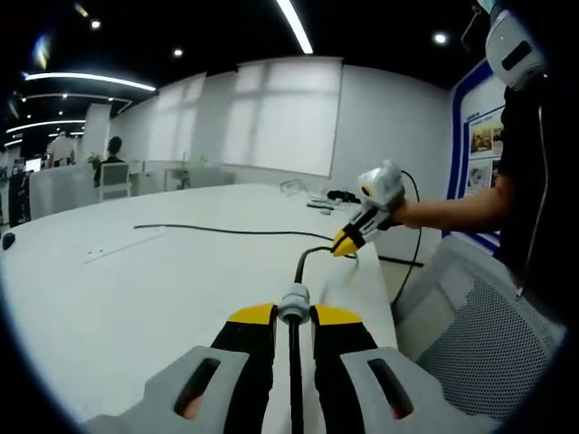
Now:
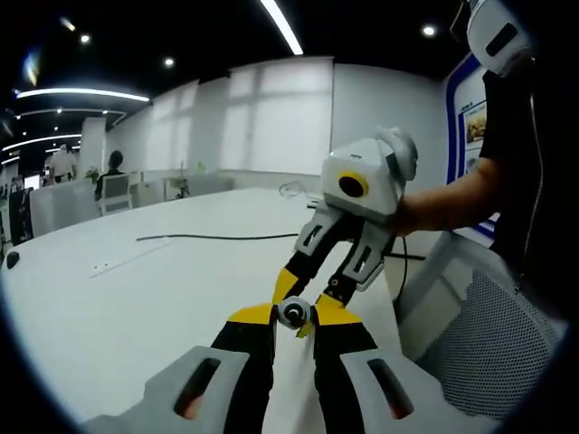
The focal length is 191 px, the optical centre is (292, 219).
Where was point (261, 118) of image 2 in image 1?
[266, 115]
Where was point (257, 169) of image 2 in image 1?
[259, 165]
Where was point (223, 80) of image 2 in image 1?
[231, 74]
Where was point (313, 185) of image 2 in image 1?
[314, 185]
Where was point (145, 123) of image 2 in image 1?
[149, 112]
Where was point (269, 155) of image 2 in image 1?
[272, 151]
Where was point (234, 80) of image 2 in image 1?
[242, 74]
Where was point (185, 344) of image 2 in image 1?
[178, 336]
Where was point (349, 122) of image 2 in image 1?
[354, 124]
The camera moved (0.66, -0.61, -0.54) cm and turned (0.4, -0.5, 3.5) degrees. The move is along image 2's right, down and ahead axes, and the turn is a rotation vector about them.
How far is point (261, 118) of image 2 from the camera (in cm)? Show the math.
In image 1: (266, 115)
Lens distortion: too large to triangulate
Estimated depth ≈ 258.1 cm
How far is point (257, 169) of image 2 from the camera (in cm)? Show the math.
In image 1: (259, 165)
Lens distortion: small
With the camera's turn undone = (259, 165) rotated by (-0.4, 0.5, -3.5) degrees = (258, 169)
Disparity in x = 258 - 257 = 1 px, too small to triangulate
Estimated depth ≈ 282.1 cm
